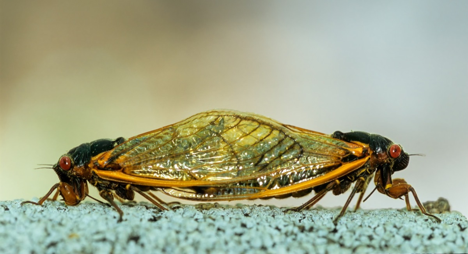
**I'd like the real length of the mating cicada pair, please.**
I'd say 5.3 cm.

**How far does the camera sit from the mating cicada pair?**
Looks like 9.6 cm.

